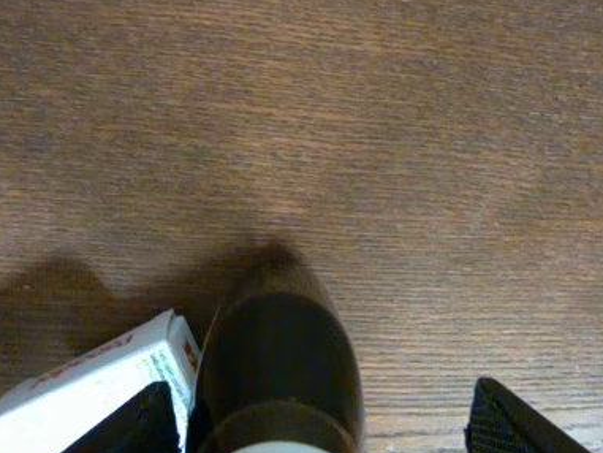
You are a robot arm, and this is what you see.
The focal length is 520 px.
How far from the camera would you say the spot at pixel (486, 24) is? Approximately 6.2 in
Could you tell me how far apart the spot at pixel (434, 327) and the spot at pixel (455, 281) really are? Approximately 0.6 in
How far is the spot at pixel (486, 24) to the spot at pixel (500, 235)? Approximately 2.6 in
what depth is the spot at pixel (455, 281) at Approximately 6.5 in
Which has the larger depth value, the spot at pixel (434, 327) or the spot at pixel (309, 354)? The spot at pixel (434, 327)
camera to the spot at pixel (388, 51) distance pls Approximately 6.2 in
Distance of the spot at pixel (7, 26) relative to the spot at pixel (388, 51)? Approximately 4.5 in
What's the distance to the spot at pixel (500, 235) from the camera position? Approximately 6.5 in
